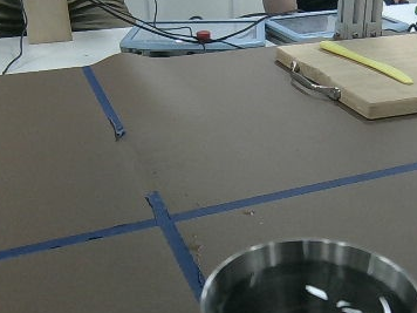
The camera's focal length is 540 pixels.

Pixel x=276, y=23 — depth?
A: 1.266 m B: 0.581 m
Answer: A: 1.266 m
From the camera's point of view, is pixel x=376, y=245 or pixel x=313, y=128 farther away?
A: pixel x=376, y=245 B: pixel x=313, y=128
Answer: B: pixel x=313, y=128
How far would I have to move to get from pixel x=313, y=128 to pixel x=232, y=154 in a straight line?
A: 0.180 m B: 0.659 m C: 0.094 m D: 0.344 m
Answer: C: 0.094 m
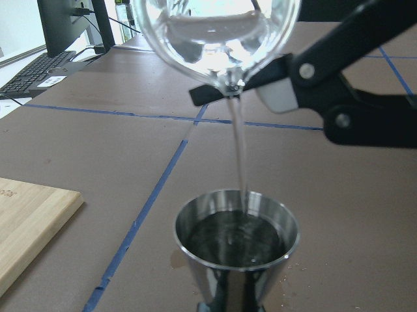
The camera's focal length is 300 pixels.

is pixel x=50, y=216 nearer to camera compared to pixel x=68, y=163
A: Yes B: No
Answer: A: Yes
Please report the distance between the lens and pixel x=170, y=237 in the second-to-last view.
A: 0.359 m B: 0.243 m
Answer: A: 0.359 m
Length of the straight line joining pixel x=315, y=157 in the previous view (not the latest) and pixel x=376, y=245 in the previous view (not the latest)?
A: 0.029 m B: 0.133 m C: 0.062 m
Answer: B: 0.133 m
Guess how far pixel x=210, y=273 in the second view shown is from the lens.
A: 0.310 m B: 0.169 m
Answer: B: 0.169 m
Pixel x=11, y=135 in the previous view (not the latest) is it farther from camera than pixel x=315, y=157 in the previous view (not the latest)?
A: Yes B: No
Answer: A: Yes
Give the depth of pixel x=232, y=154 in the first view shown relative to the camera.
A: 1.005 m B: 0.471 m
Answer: B: 0.471 m
